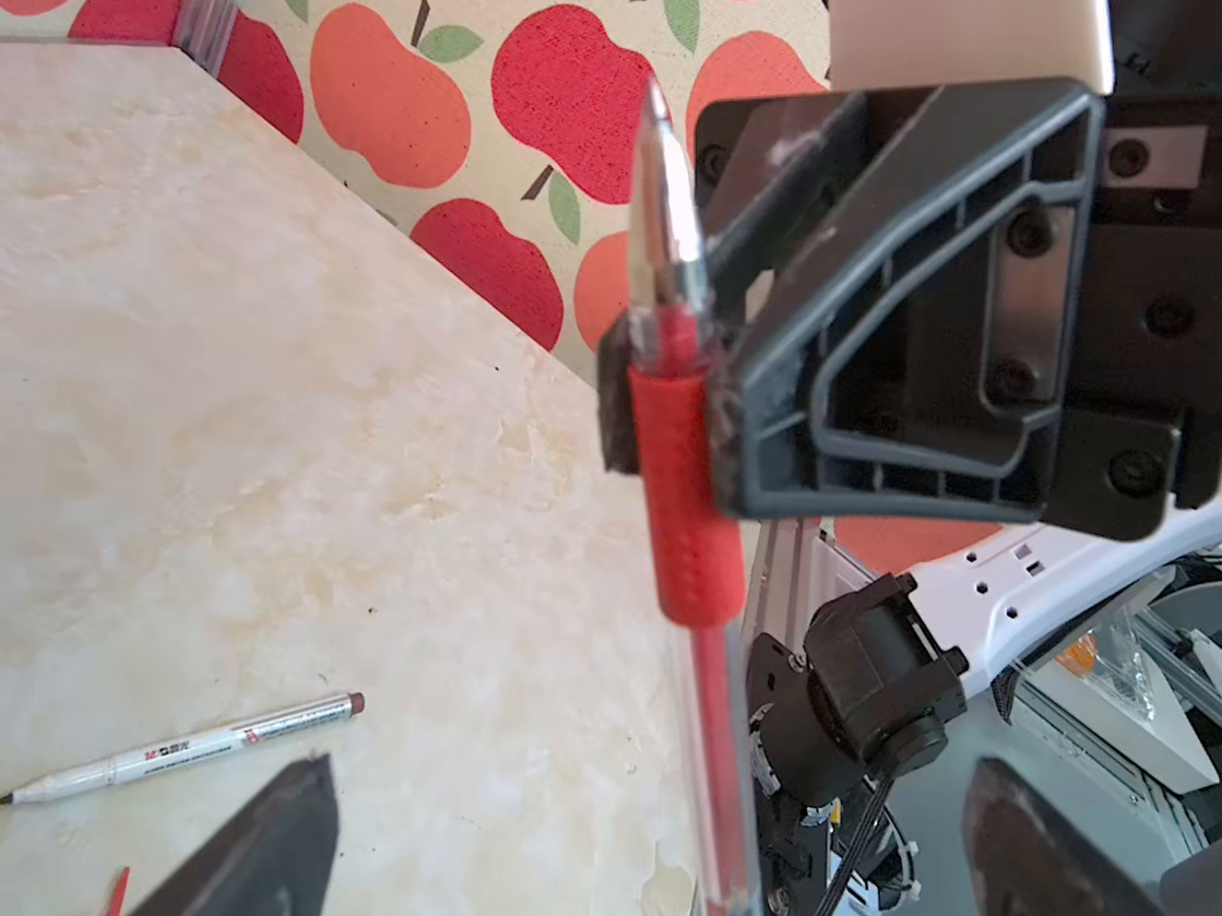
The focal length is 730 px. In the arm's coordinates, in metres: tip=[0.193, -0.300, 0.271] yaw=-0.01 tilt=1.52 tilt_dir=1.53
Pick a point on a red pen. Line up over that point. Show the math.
Red pen: at (696, 544)
Where the gripper would land: (640, 795)
Gap right in the picture ≈ -0.014 m, after correcting for the viewing angle (in raw pixels, the point is right of the landing spot)
Gap up in the picture ≈ 0.005 m
Picture right, in the arm's axes = (cos(yaw), sin(yaw)) = (cos(-0.01), sin(-0.01)) = (1.000, -0.010)
Picture up, in the arm's axes = (-sin(yaw), cos(yaw)) = (0.010, 1.000)
Move = gap right * picture right + gap up * picture up = -0.014 * (1.000, -0.010) + 0.005 * (0.010, 1.000) = (-0.014, 0.005) m
Target = tip + move = (0.193, -0.300) + (-0.014, 0.005) = (0.179, -0.295) m
Length of the move = sqrt((-0.014)^2 + 0.005^2) = 0.015 m
Lined up already (within 0.02 m)? 0.015 < 0.02, so yes
